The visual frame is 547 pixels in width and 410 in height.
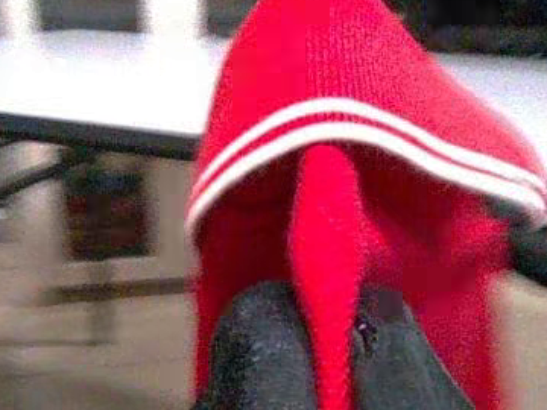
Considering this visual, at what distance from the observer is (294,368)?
64mm

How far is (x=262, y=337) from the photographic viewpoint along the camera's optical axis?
0.219 ft

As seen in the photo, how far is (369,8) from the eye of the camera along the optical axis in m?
0.109

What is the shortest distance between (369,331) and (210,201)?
0.032 meters

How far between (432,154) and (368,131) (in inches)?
0.48

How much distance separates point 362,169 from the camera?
3.58 inches

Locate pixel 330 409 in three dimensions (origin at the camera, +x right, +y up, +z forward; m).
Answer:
(0.006, -0.022, 0.064)

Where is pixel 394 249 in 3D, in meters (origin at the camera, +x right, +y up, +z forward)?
(0.020, -0.007, 0.101)

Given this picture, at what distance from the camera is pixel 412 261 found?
0.104 meters

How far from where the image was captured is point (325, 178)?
3.17 inches

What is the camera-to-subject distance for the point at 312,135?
0.085m

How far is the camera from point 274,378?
2.45 inches

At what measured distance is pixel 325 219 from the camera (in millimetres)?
77

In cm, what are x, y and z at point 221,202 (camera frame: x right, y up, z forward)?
(-0.8, 0.0, 9.2)

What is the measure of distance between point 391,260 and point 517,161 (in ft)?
0.110

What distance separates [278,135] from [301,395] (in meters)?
0.038
